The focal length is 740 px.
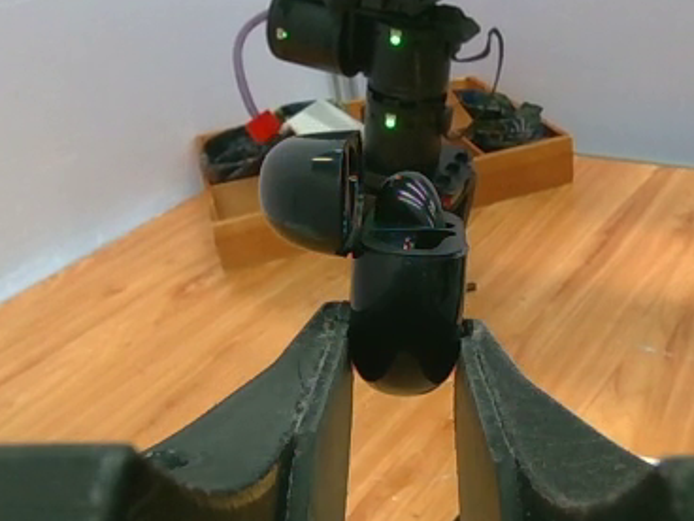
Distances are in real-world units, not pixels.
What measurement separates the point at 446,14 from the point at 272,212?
38.2cm

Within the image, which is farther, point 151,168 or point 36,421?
point 151,168

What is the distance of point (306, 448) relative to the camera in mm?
81

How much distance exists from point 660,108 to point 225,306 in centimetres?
51.4

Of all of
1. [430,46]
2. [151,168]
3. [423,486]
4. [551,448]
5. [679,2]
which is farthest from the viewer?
[151,168]

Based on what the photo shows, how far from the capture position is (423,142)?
0.507 m

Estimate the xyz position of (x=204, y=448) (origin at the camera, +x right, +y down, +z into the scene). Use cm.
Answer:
(-1.4, 1.9, 7.5)

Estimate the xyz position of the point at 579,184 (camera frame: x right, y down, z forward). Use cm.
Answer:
(22.8, -7.5, 70.4)

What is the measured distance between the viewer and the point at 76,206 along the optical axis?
30.13 inches

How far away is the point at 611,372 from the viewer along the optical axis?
1.523 ft

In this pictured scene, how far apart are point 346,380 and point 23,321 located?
614mm

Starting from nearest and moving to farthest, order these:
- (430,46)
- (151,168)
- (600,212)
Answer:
(430,46), (600,212), (151,168)

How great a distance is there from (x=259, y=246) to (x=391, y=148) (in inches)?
7.79

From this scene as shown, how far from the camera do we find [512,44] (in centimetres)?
85.4

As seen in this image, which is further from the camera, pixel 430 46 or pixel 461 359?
pixel 430 46

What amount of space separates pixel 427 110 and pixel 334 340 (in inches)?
15.53

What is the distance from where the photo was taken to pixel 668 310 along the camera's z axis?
0.509 meters

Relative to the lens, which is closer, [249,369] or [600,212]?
[249,369]

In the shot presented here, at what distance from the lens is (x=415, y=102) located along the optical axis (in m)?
0.489

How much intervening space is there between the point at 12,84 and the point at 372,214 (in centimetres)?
65.6

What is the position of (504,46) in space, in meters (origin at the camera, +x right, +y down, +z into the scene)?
(0.189, -0.256, 0.861)

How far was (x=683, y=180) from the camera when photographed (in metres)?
0.676

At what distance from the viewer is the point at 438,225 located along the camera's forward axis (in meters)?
0.126
